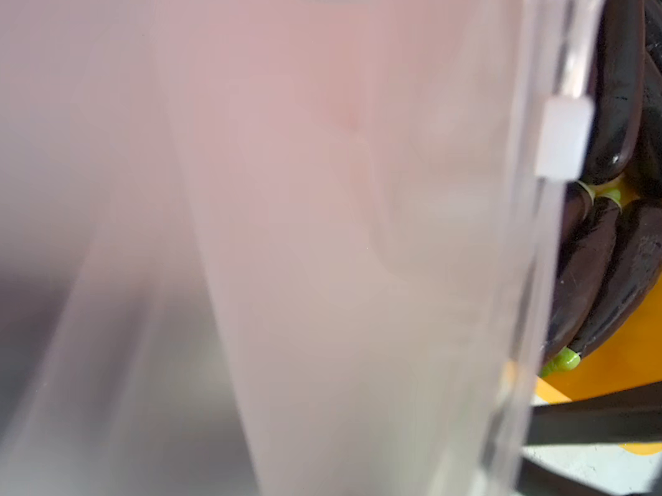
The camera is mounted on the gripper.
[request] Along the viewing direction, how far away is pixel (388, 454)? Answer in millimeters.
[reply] Looks like 185mm.
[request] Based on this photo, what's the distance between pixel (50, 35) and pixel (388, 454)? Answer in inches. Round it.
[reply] I'd say 9in.
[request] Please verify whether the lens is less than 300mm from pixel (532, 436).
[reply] yep
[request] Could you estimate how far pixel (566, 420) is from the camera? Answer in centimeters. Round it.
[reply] I'd estimate 13cm.
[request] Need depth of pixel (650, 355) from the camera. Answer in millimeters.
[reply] Maybe 277mm.
